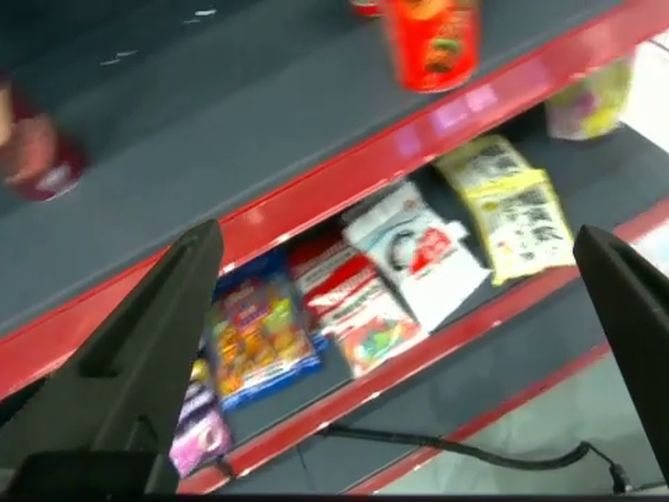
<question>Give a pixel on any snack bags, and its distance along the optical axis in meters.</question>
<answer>(403, 272), 0.72 m</answer>
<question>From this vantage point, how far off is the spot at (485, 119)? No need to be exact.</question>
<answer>0.37 m</answer>
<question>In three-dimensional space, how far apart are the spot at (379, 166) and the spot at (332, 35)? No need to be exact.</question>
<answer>0.17 m</answer>
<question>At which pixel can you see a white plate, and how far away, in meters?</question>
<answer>I can't spot any white plate.</answer>
